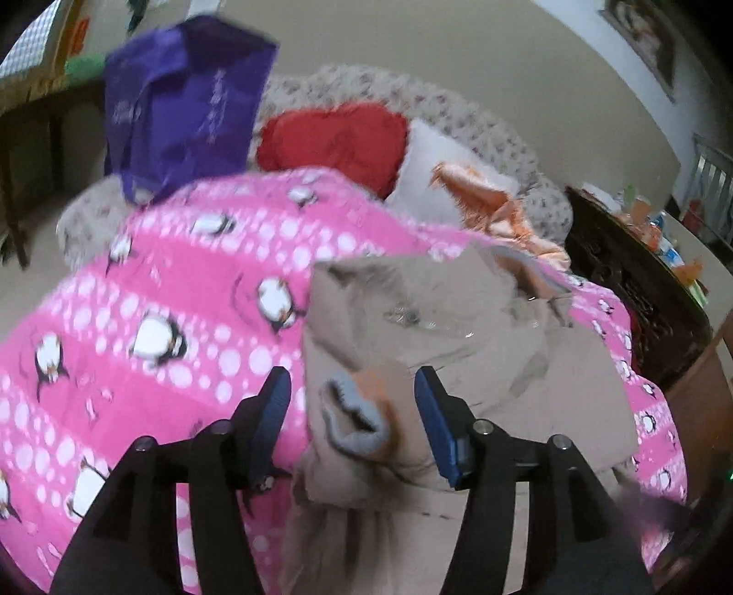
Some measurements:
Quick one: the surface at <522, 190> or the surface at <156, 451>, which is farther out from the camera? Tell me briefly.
The surface at <522, 190> is further.
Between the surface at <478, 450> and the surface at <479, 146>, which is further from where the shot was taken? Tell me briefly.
The surface at <479, 146> is the more distant one.
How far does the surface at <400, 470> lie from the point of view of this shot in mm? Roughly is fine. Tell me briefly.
The depth is 150 millimeters.
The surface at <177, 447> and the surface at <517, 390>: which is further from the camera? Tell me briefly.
The surface at <517, 390>.
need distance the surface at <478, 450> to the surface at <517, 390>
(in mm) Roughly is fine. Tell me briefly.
I'd say 204 millimeters.
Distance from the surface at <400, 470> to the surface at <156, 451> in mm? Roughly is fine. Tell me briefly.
Just about 140 millimeters.
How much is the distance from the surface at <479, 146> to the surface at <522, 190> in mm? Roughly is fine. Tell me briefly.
That's roughly 235 millimeters.
